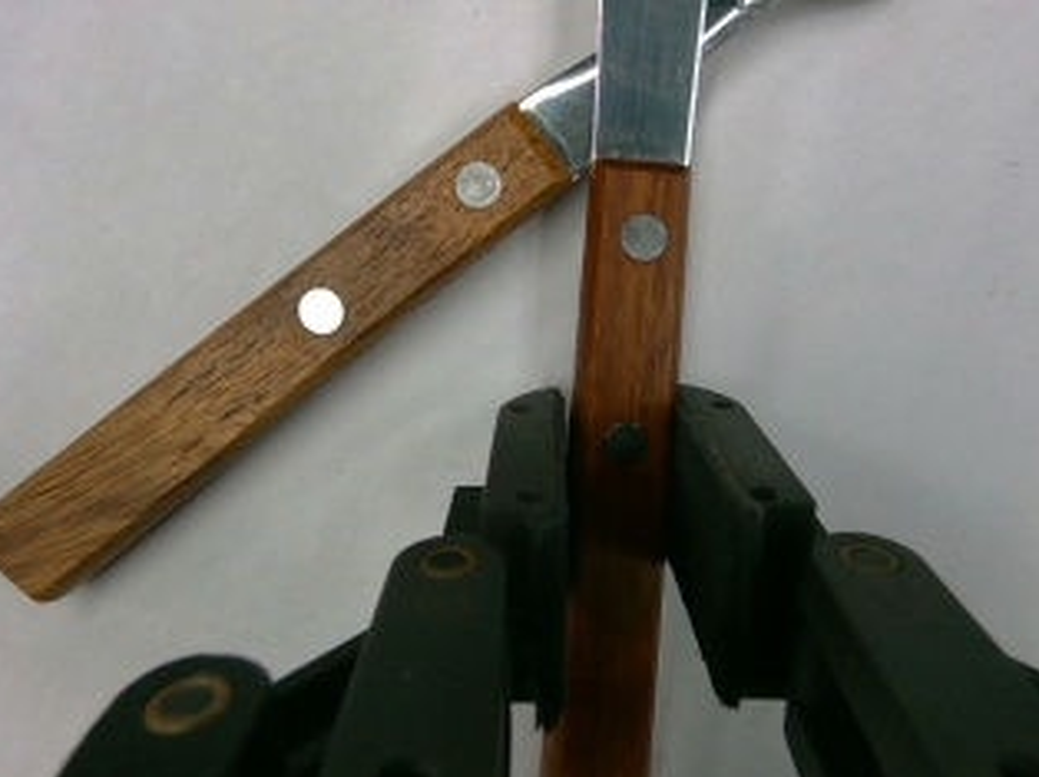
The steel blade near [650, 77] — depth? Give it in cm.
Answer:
8.6 cm
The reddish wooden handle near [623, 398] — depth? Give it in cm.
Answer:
8.8 cm
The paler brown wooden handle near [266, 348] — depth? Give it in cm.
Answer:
10.0 cm
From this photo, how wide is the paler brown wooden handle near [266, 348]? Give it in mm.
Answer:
14 mm
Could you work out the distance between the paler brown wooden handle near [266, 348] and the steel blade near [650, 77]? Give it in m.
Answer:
0.062 m
